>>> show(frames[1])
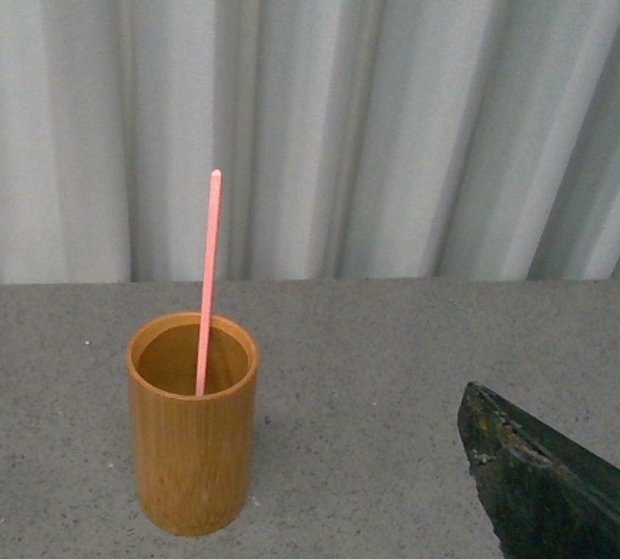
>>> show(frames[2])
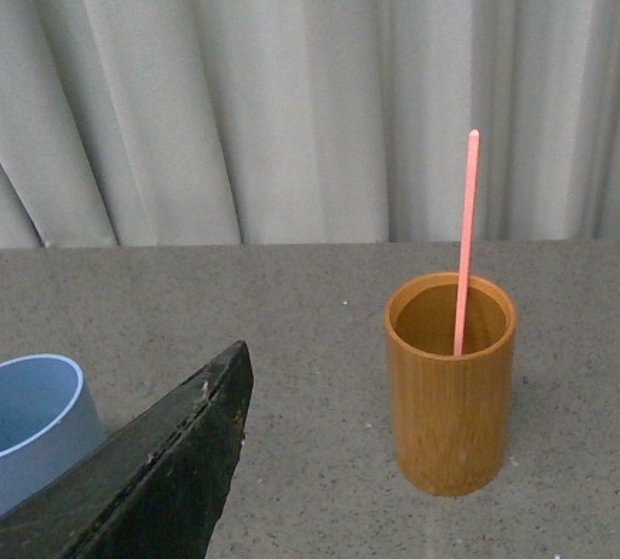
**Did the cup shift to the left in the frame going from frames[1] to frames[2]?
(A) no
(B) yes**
(A) no

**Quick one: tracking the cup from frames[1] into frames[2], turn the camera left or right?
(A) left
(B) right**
(B) right

